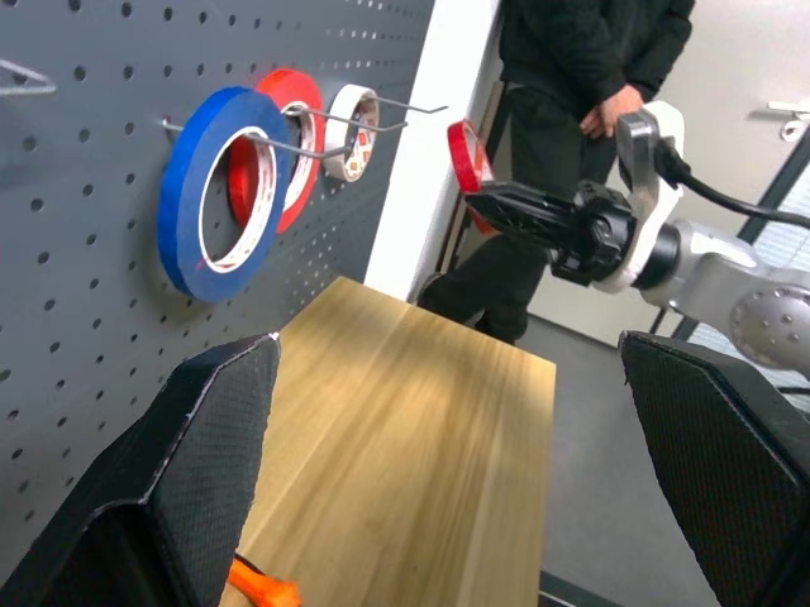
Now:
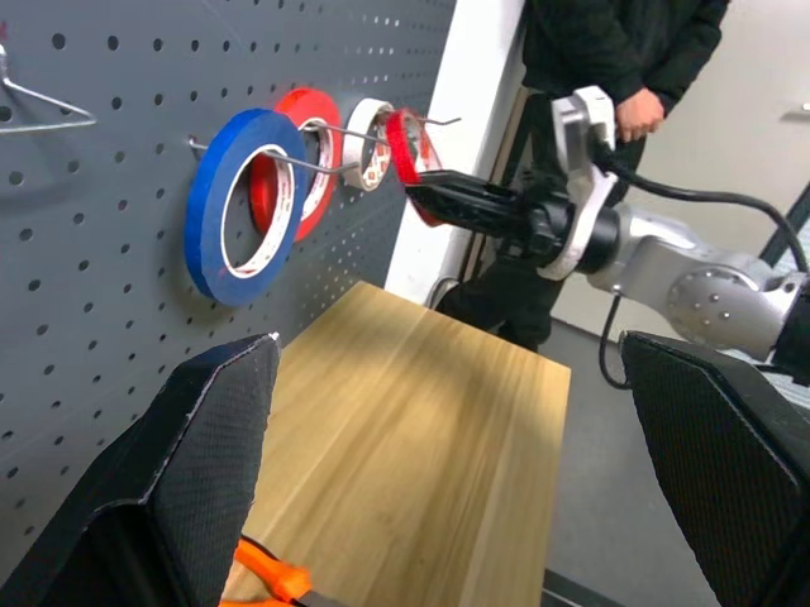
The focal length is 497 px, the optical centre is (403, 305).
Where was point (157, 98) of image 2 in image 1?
[127, 70]
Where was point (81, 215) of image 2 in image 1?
[40, 201]
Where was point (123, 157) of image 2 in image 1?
[88, 136]
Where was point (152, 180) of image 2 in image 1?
[121, 163]
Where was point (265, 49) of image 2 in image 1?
[244, 24]
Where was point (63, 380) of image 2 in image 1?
[23, 385]
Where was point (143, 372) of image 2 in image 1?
[113, 375]
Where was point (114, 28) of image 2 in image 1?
out of view
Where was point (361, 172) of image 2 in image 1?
[343, 162]
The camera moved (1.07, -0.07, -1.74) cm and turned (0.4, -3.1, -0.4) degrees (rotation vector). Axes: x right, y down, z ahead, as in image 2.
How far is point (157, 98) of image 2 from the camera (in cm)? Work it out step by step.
Match in image 1: (127, 70)
Lens distortion: small
With the camera's turn undone = (127, 70) rotated by (-0.4, 3.1, 0.4) degrees = (164, 79)
Shift in y = 79 - 98 = -19 px
Pixels from centre = 79 - 305 = -226 px
Depth = (focal length · move down - pixels from centre · move ahead) / shift = (497 · (-0.07) - (-226) · (-1.74)) / (-19) = (-34.79 - 393.24) / (-19) = -428.03 / (-19) = 22.5 cm
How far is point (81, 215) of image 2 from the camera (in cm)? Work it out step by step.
Match in image 1: (40, 201)
Lens distortion: small
With the camera's turn undone = (40, 201) rotated by (-0.4, 3.1, 0.4) degrees = (81, 206)
Shift in y = 206 - 215 = -9 px, too small to triangulate
Depth ≈ 21.5 cm
